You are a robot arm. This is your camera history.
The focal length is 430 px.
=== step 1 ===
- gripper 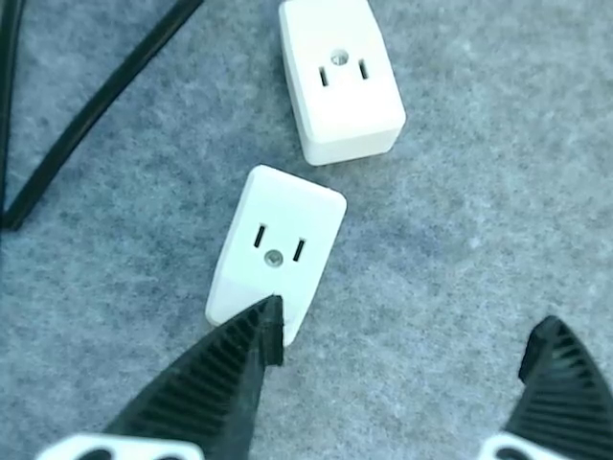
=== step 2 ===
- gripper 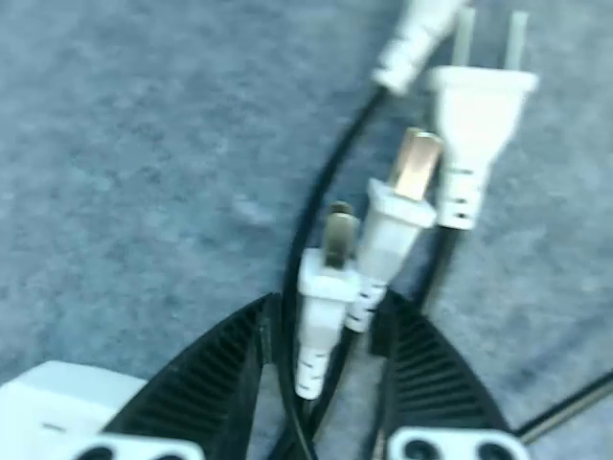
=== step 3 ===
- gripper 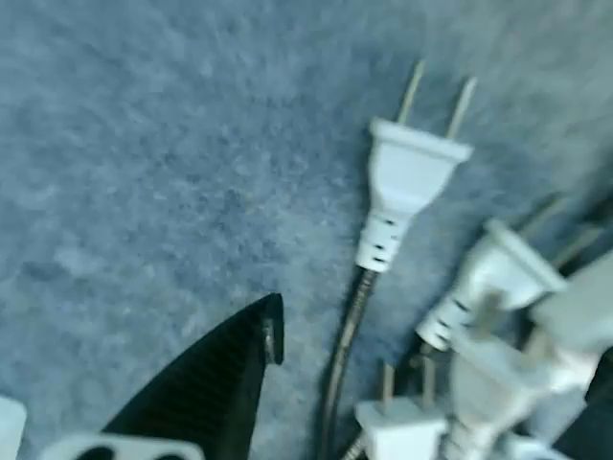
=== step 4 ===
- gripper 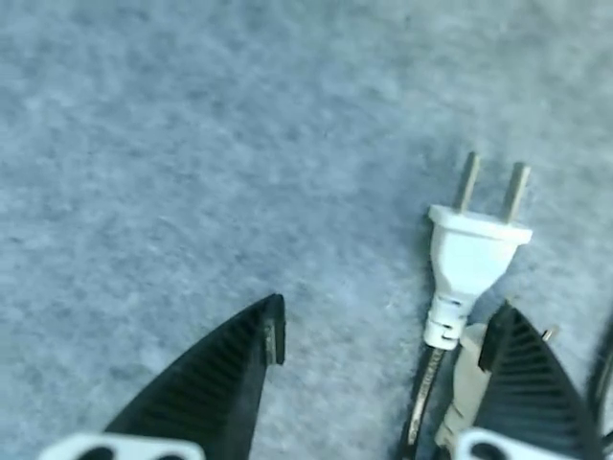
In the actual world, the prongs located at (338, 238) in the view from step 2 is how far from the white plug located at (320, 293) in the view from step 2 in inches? 0.6
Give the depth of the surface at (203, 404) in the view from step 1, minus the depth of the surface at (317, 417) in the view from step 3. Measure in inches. -2.7
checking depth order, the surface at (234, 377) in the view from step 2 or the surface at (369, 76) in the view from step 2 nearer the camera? surface at (234, 377) in the view from step 2
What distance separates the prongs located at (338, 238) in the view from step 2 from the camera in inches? 4.6
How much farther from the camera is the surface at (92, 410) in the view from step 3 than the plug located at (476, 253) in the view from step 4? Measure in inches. 1.1
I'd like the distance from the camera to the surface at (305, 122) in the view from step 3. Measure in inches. 5.1
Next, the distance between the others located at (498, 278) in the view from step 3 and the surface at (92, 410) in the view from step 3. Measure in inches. 5.7
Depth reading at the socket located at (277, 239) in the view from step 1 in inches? 5.1
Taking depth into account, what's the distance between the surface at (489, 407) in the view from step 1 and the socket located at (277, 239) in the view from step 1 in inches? 3.8
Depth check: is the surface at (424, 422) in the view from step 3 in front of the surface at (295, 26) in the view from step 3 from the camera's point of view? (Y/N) N
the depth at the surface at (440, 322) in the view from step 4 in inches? 5.2
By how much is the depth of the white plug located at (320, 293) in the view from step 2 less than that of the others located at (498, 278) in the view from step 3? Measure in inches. 0.8
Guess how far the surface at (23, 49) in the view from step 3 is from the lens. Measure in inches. 4.9
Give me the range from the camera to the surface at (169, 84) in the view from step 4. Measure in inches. 5.1
